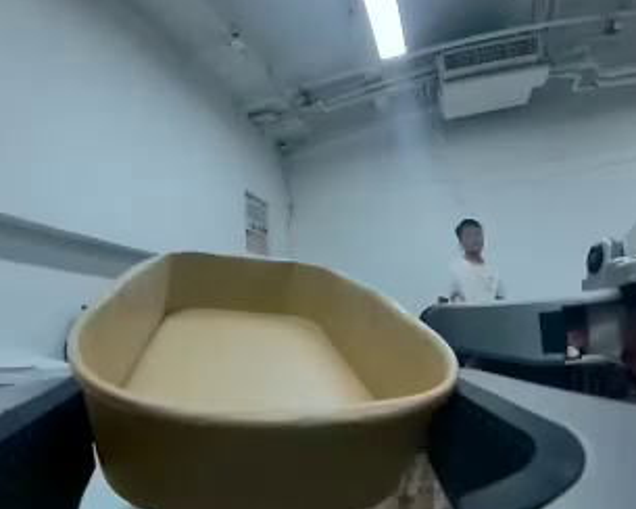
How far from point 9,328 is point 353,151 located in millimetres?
3342

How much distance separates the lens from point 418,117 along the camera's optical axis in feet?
10.609

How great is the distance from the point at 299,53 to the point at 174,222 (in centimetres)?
179.5

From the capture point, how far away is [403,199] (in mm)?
3211

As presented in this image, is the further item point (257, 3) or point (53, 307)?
point (257, 3)

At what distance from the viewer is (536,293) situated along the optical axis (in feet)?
9.108

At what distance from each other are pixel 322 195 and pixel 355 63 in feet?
4.647

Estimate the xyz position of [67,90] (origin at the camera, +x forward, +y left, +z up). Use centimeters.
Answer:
(110.2, 119.0, 78.9)

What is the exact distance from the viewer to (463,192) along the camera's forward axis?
3.050m

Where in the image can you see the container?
(259,407)

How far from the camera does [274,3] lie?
6.120 ft

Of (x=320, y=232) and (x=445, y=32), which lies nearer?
(x=445, y=32)

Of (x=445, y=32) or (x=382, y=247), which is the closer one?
(x=445, y=32)

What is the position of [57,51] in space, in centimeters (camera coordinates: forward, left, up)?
(102.1, 124.2, 99.1)

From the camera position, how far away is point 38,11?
0.885 m

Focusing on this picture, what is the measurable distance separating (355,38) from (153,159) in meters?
1.914

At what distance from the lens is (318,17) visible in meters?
2.054

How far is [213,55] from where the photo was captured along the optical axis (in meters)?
2.142
